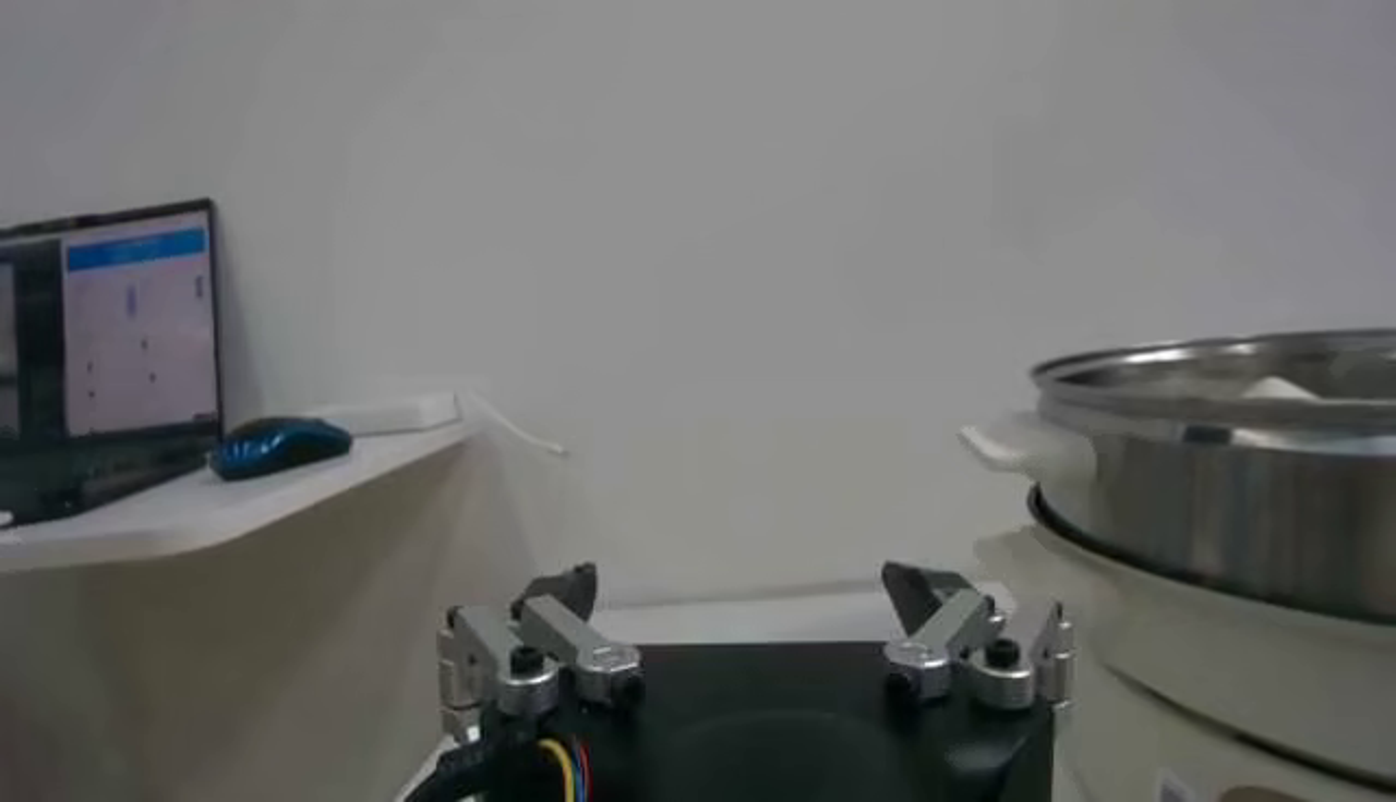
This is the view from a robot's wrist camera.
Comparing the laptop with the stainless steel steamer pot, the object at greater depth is the laptop.
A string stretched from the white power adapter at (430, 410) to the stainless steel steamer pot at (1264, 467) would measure 0.59 metres.
